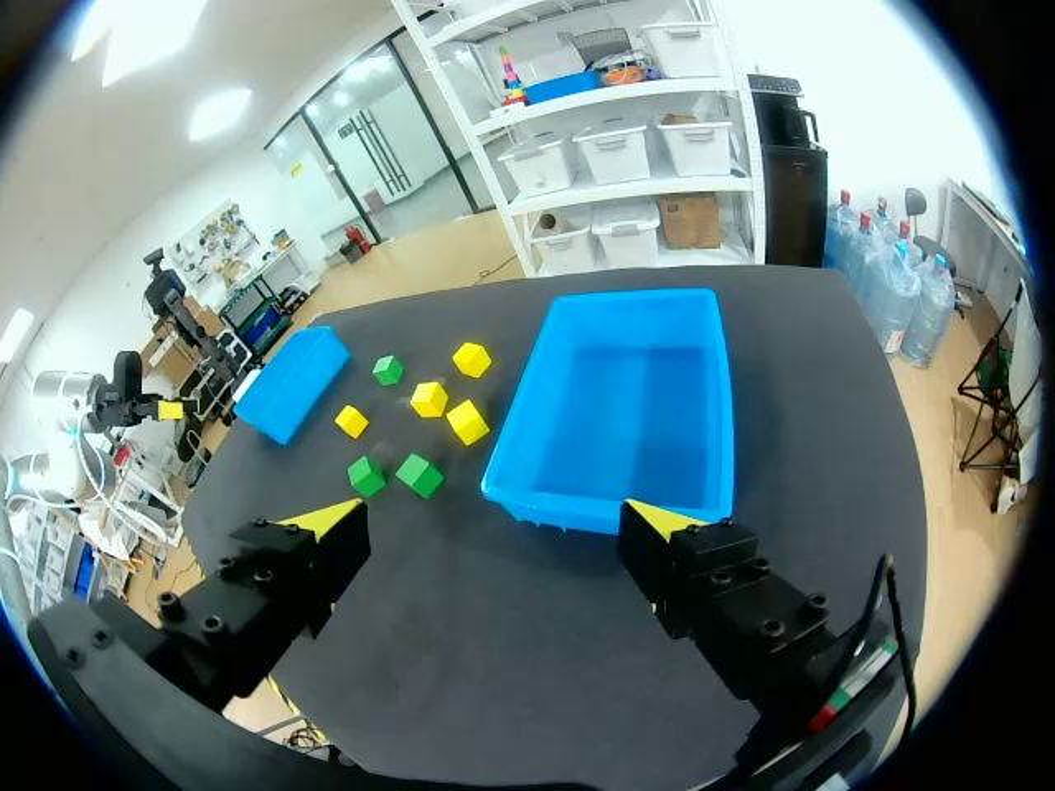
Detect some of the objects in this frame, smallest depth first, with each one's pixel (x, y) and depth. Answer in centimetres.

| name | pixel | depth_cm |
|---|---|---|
| blue plastic bin | [620, 396] | 33.3 |
| green cube | [416, 472] | 33.4 |
| yellow cube | [467, 422] | 35.5 |
| green cube | [365, 475] | 35.7 |
| yellow cube | [429, 401] | 40.2 |
| yellow cube | [472, 360] | 42.7 |
| yellow cube | [350, 419] | 44.0 |
| green cube | [388, 371] | 48.5 |
| blue plastic bin | [286, 391] | 50.2 |
| white storage bin | [698, 149] | 91.6 |
| white storage bin | [614, 150] | 105.9 |
| white storage bin | [543, 163] | 123.2 |
| cardboard box | [689, 221] | 128.0 |
| white storage bin | [627, 233] | 131.4 |
| white storage bin | [572, 251] | 149.6 |

